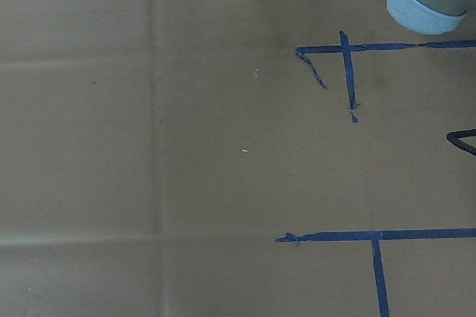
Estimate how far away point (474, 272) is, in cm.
75.1
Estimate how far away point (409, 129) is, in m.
0.83
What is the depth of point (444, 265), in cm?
75.8
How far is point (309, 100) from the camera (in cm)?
84.9
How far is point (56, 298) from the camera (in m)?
0.77
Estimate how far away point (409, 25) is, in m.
0.67
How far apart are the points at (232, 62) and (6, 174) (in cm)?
32.0
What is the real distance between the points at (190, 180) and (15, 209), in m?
0.21
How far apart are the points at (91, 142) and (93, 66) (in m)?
0.10
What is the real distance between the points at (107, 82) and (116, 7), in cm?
11.1
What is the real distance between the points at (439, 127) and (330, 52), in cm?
16.0
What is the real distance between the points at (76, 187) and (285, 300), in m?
0.27
